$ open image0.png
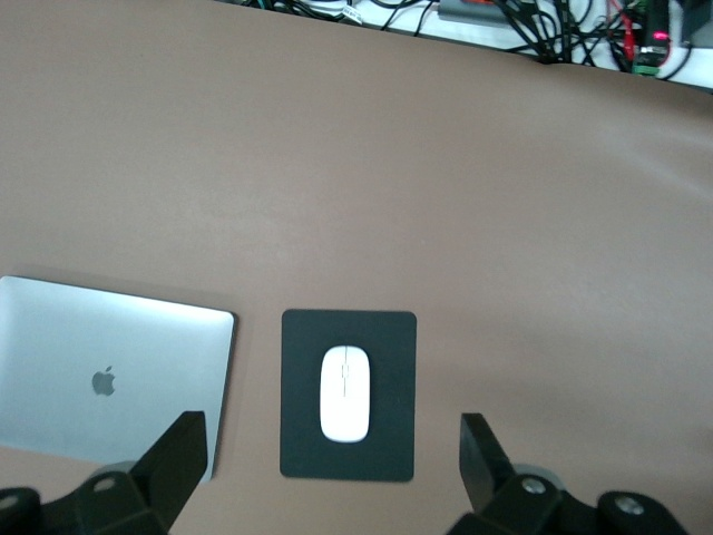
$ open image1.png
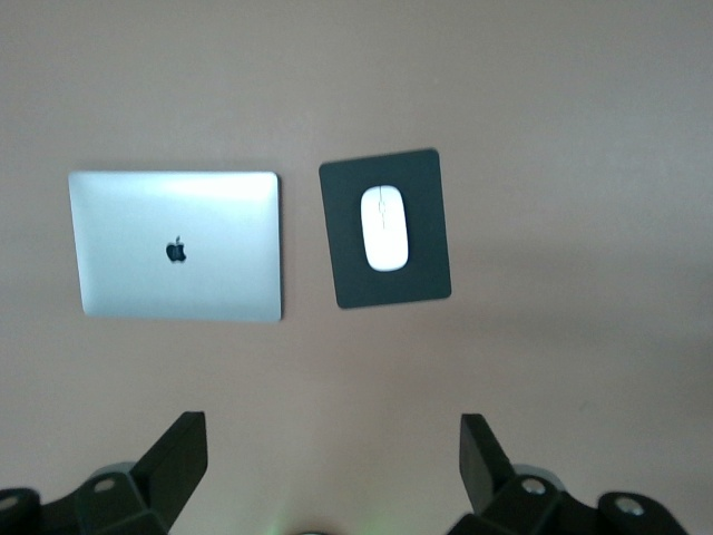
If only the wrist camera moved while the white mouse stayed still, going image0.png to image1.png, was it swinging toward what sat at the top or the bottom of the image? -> the bottom
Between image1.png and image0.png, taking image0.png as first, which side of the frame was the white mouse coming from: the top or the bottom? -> the bottom
